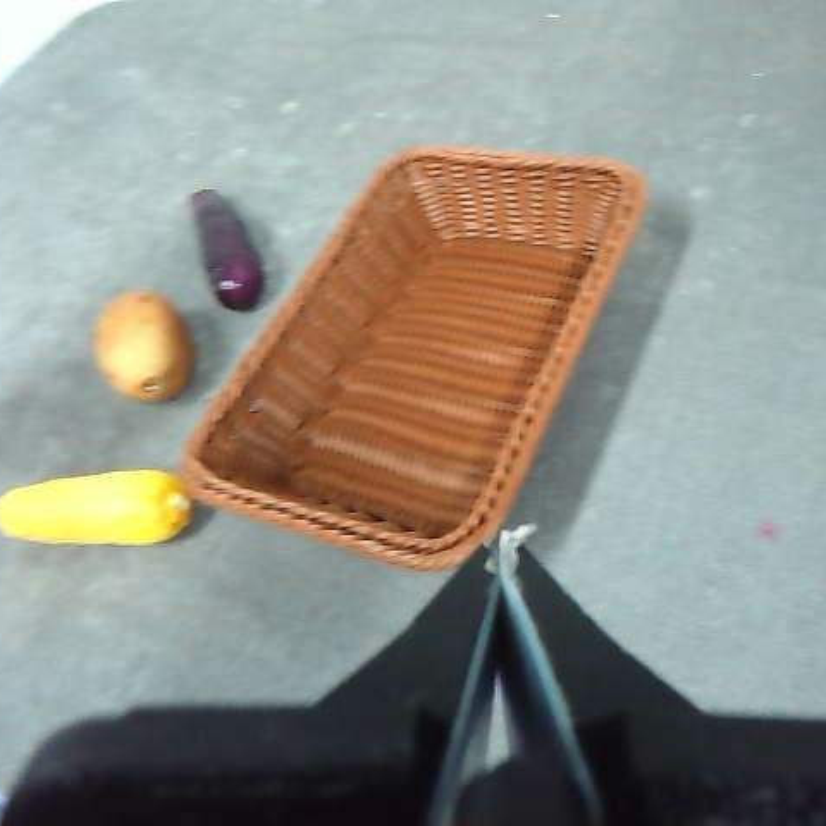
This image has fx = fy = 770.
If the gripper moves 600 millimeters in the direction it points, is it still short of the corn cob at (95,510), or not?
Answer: Nope
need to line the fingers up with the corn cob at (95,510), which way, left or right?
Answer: Left
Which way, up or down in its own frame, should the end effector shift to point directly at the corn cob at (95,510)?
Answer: Down
